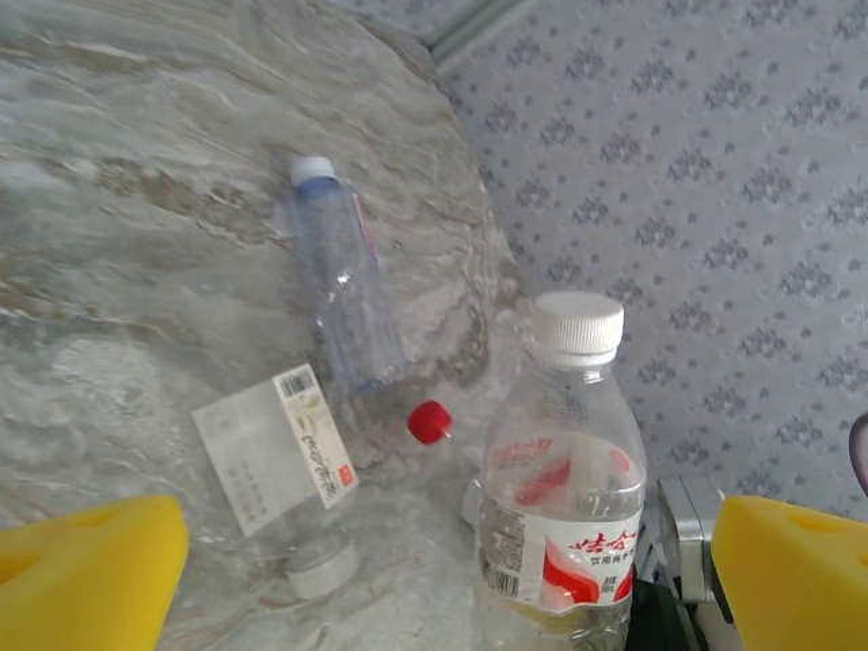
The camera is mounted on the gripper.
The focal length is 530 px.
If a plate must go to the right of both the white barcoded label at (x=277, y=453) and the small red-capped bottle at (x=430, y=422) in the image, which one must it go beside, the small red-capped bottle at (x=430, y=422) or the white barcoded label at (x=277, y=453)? the small red-capped bottle
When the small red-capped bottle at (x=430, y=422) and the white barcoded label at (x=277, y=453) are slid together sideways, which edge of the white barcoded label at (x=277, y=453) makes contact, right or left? right
